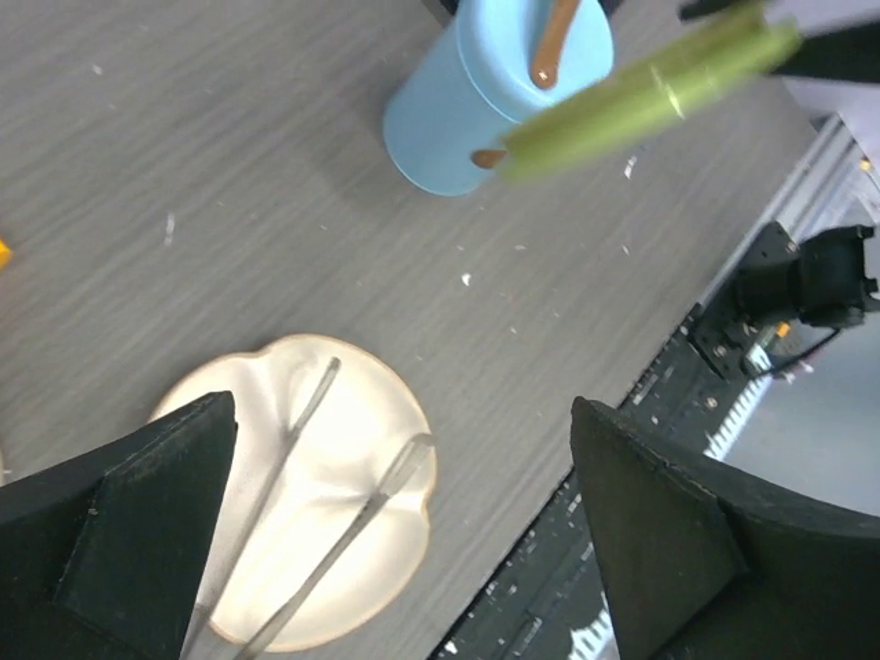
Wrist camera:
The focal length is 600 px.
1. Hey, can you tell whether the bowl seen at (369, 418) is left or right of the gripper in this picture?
left
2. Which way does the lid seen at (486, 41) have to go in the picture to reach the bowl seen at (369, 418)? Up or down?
down
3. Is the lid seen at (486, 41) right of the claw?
yep
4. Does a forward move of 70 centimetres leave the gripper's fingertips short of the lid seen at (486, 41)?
nope
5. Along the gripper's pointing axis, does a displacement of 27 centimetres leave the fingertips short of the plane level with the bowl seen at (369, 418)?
nope
